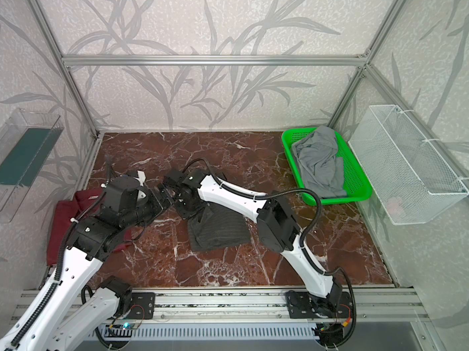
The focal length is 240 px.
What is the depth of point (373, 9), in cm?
85.1
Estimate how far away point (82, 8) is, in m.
0.844
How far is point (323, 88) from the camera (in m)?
1.107
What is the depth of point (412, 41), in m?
0.793
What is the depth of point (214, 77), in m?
1.062
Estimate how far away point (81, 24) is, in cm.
88.2
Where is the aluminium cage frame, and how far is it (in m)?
(66, 62), 0.963 m
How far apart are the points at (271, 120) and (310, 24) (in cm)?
47.7
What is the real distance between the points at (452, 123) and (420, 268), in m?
0.452
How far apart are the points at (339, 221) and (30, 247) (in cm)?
111.6
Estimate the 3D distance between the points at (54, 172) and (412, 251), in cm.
130.2
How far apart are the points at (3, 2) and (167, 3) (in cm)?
48.2
